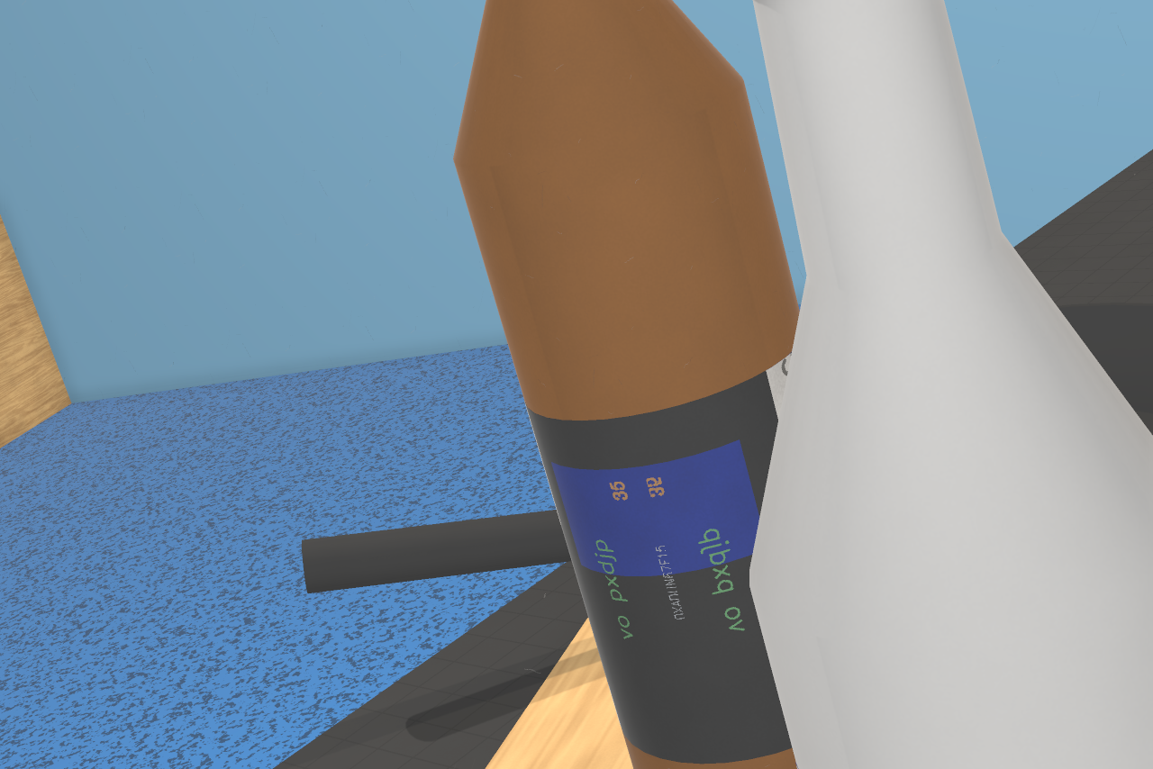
How far apart are the spot at (337, 228) and the spot at (598, 77) in real space, point to point in centimetres? Answer in JSON.
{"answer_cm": 319.0}
Tell me if the spot at (1125, 584) is nearer to the camera than 10 centimetres. Answer in JSON.
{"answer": false}
In three-dimensional space, how far apart are the spot at (1125, 584) and the spot at (52, 222) in centimetres? Answer in JSON.
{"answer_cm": 385.8}
Ranking the spot at (598, 77) and the spot at (404, 549) by distance from the camera, which comes out farther? Answer in JSON.
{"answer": "spot at (404, 549)"}
